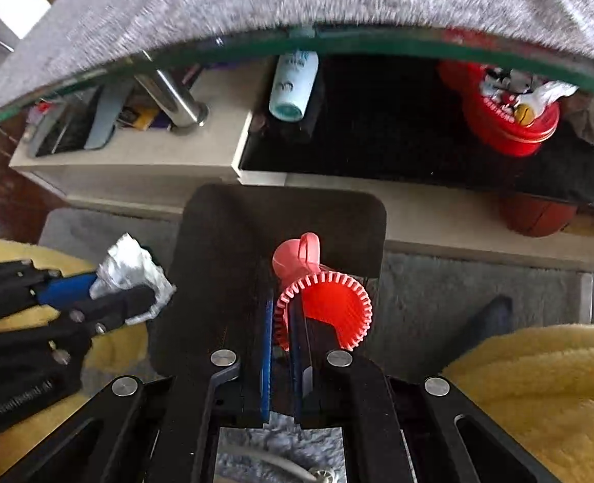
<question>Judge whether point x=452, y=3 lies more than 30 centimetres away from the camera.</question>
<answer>no</answer>
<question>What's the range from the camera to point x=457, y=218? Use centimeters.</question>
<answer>39.6 centimetres</answer>
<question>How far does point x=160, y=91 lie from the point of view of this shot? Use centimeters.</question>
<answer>28.3 centimetres</answer>
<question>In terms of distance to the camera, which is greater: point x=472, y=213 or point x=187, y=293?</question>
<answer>point x=472, y=213</answer>
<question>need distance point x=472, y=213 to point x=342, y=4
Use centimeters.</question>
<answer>35.0 centimetres</answer>
